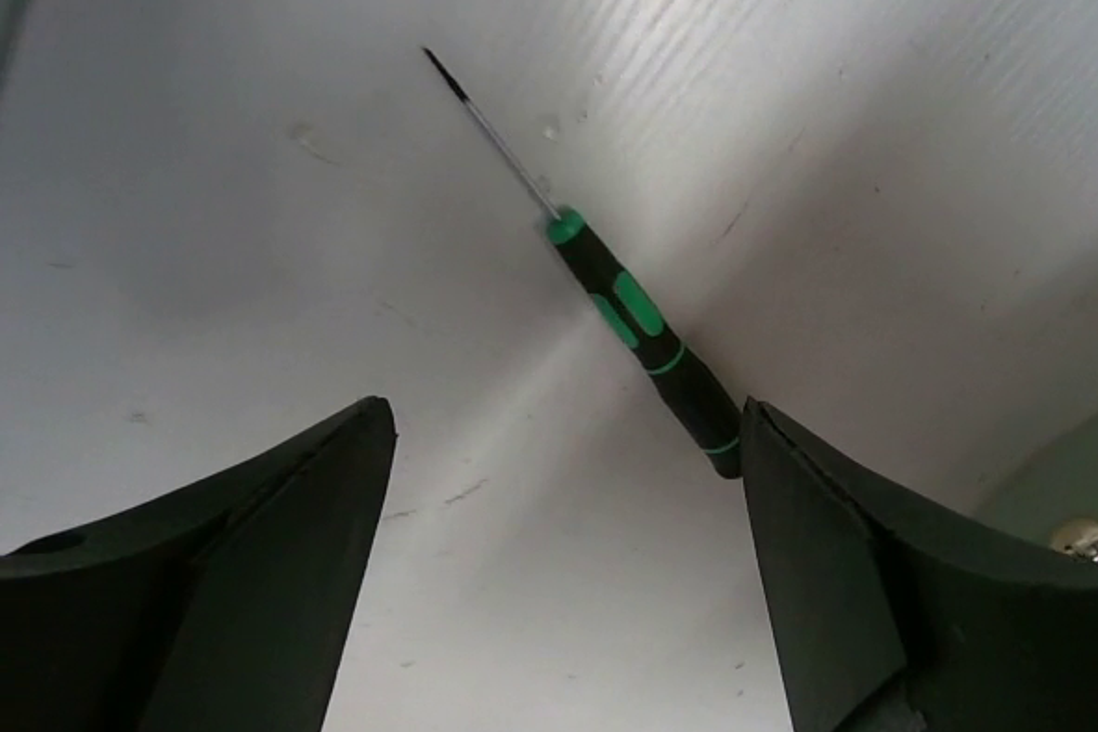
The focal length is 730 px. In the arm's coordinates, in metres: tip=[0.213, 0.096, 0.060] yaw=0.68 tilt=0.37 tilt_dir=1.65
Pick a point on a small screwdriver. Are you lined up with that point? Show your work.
Small screwdriver: pixel (632, 316)
Where the gripper would land: (530, 286)
Error right in the image ~ 0.026 m
Error up in the image ~ -0.007 m
Image right, in the arm's axes = (cos(yaw), sin(yaw)) = (cos(0.68), sin(0.68)) = (0.778, 0.629)
Image up, in the arm's axes = (-sin(yaw), cos(yaw)) = (-0.629, 0.778)
Move = error right * image right + error up * image up = 0.026 * (0.778, 0.629) + (-0.007) * (-0.629, 0.778) = (0.025, 0.011) m
Target = tip + move = (0.213, 0.096) + (0.025, 0.011) = (0.238, 0.107) m
Length of the move = sqrt(0.025**2 + 0.011**2) = 0.027 m
Lined up (within 0.02 m)? 0.027 >= 0.02, so no
